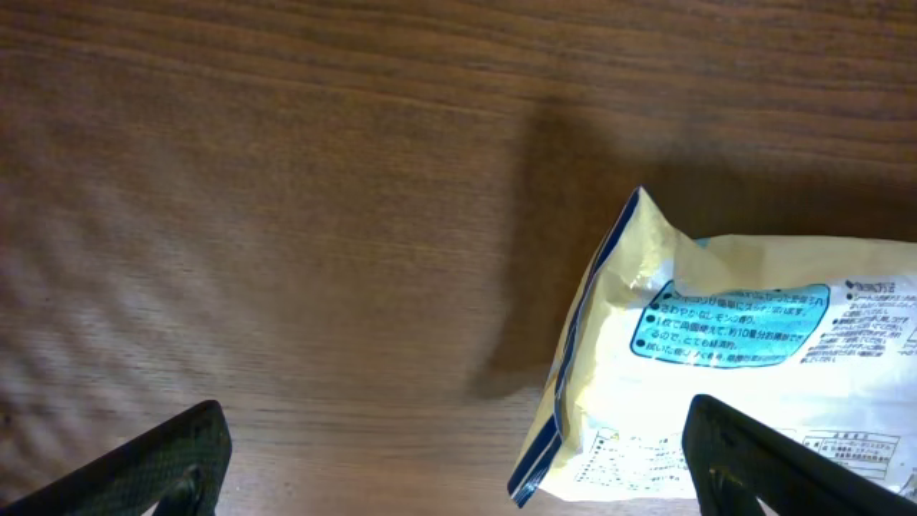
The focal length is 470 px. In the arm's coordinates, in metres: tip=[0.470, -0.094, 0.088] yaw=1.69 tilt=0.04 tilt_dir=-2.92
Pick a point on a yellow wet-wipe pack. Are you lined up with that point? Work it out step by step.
Yellow wet-wipe pack: at (762, 321)
Where the gripper would land: (459, 246)
Gap right in the image ≈ 0.101 m
Gap up in the image ≈ -0.009 m
Image right, in the arm's axes = (cos(yaw), sin(yaw)) = (cos(1.69), sin(1.69)) = (-0.119, 0.993)
Image up, in the arm's axes = (-sin(yaw), cos(yaw)) = (-0.993, -0.119)
Move = gap right × image right + gap up × image up = 0.101 × (-0.119, 0.993) + (-0.009) × (-0.993, -0.119) = (-0.003, 0.101) m
Target = tip + move = (0.470, -0.094) + (-0.003, 0.101) = (0.467, 0.007) m
Length of the move = √((-0.003)² + 0.101²) = 0.101 m
Lined up (within 0.02 m)? 0.101 ≥ 0.02, so no
